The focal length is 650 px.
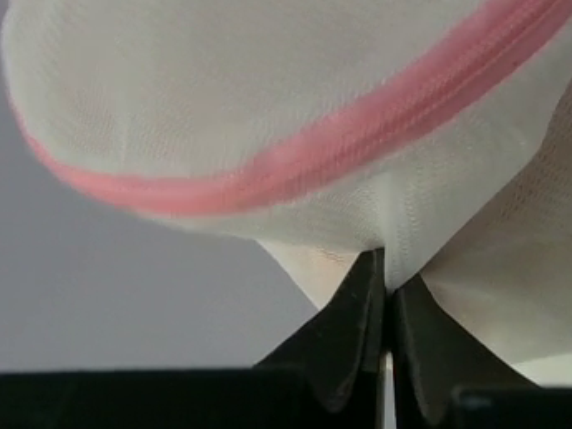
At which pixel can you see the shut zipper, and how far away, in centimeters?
(479, 48), 10.2 centimeters

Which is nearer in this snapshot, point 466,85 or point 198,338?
point 466,85

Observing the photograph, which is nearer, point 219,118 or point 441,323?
point 441,323

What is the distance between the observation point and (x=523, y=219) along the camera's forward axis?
127 mm

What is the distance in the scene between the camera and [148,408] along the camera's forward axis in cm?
3.6

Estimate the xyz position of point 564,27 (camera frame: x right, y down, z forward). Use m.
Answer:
(0.047, -0.032, 0.104)

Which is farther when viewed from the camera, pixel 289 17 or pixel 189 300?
pixel 189 300

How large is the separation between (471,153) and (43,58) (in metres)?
0.097

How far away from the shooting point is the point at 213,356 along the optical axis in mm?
280

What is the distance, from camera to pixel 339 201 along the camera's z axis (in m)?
0.120

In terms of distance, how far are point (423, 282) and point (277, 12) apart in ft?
0.196

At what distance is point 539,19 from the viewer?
0.102 meters

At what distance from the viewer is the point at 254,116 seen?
0.123 metres

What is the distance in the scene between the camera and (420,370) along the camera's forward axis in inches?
3.23

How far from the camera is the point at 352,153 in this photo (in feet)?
0.367

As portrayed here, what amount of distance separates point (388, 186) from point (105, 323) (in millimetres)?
199

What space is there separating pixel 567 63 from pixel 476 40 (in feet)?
0.062

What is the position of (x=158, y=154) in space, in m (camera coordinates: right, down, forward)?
(-0.024, -0.012, 0.132)
